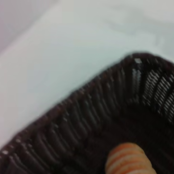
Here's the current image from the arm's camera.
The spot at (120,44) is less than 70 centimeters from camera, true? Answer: yes
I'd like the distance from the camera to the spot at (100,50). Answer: 47.2 centimeters
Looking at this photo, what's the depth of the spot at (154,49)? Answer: 46.6 centimeters
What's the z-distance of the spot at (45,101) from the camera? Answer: 41.2 centimeters
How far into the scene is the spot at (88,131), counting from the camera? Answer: 36.5 centimeters
